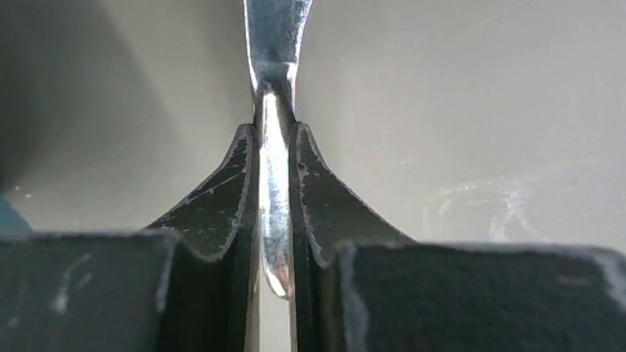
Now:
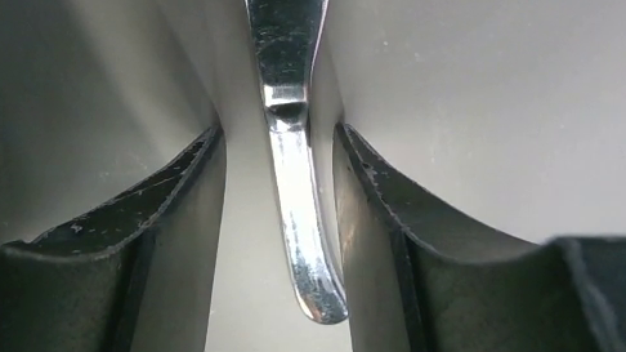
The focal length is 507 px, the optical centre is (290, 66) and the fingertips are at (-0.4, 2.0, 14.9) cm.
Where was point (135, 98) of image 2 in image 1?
[125, 27]
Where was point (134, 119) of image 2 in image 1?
[125, 48]
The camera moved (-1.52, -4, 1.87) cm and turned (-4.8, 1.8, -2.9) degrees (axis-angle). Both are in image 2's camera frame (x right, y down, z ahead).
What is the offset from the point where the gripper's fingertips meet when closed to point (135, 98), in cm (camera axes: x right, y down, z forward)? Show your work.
Match in image 1: (125, 27)
Lens distortion: small
Without the rotation = (125, 27) rotated by (4.8, -1.8, 2.9) degrees = (109, -26)
Parallax in y = -26 - 98 = -124 px
Pixels from centre = -26 - 66 = -92 px
Depth = (focal length × move down - pixels from centre × move ahead) / parallax = (507 × (-4) - (-92) × 1.87) / (-124) = (-2028 - (-172.04)) / (-124) = -1855.96 / (-124) = 15.0 cm
Right of the camera = (x - centre x) × depth / focal length = (135 - 290) × 15.0 / 507 = -4.6 cm
Down from the camera = (y - centre y) × depth / focal length = (98 - 66) × 15.0 / 507 = 0.9 cm
Offset = (right, down, depth) - fingertips = (-4.6, 0.9, 15.0) - (-0.4, 2.0, 14.9) = (-4.2, -1.1, 0.1) cm
Between the fingers? maybe
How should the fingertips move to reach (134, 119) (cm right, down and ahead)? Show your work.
Match in image 1: (125, 48)
Lens distortion: small
Without the rotation = (125, 48) rotated by (4.8, -1.8, 2.9) degrees = (108, -4)
Parallax in y = -4 - 119 = -123 px
Pixels from centre = -4 - 66 = -70 px
Depth = (focal length × move down - pixels from centre × move ahead) / parallax = (507 × (-4) - (-70) × 1.87) / (-123) = (-2028 - (-130.9)) / (-123) = -1897.1 / (-123) = 15.4 cm
Right of the camera = (x - centre x) × depth / focal length = (134 - 290) × 15.4 / 507 = -4.7 cm
Down from the camera = (y - centre y) × depth / focal length = (119 - 66) × 15.4 / 507 = 1.6 cm
Offset = (right, down, depth) - fingertips = (-4.7, 1.6, 15.4) - (-0.4, 2.0, 14.9) = (-4.3, -0.4, 0.5) cm
Between the fingers? maybe
